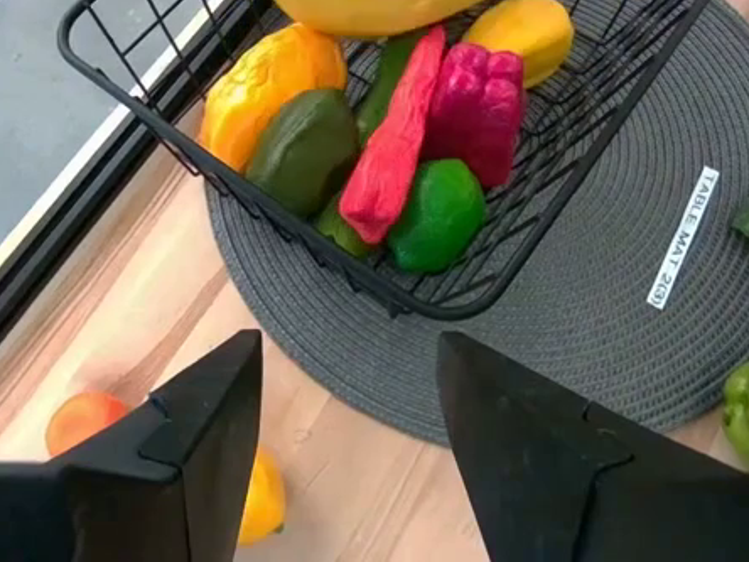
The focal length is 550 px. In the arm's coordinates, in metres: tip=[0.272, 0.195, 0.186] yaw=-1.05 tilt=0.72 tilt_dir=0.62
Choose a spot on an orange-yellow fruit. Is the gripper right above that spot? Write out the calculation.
Orange-yellow fruit: at (91, 410)
Spot straight below the gripper: (365, 431)
Error right in the picture ≈ -0.141 m
Error up in the picture ≈ 0.010 m
Picture right, in the arm's axes = (cos(yaw), sin(yaw)) = (cos(-1.05), sin(-1.05)) = (0.498, -0.867)
Picture up, in the arm's axes = (-sin(yaw), cos(yaw)) = (0.867, 0.498)
Move = error right × picture right + error up × picture up = -0.141 × (0.498, -0.867) + 0.010 × (0.867, 0.498) = (-0.062, 0.127) m
New position = tip + move = (0.272, 0.195) + (-0.062, 0.127) = (0.210, 0.322) m
Distance to move = √((-0.062)² + 0.127²) = 0.141 m
Lined up (within 0.02 m)? 0.141 ≥ 0.02, so no
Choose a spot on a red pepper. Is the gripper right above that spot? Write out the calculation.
Red pepper: at (380, 183)
Spot straight below the gripper: (365, 431)
Error right in the picture ≈ 0.012 m
Error up in the picture ≈ 0.113 m
Picture right, in the arm's axes = (cos(yaw), sin(yaw)) = (cos(-1.05), sin(-1.05)) = (0.498, -0.867)
Picture up, in the arm's axes = (-sin(yaw), cos(yaw)) = (0.867, 0.498)
Move = error right × picture right + error up × picture up = 0.012 × (0.498, -0.867) + 0.113 × (0.867, 0.498) = (0.104, 0.046) m
New position = tip + move = (0.272, 0.195) + (0.104, 0.046) = (0.376, 0.241) m
Distance to move = √(0.104² + 0.046²) = 0.114 m
Lined up (within 0.02 m)? 0.114 ≥ 0.02, so no
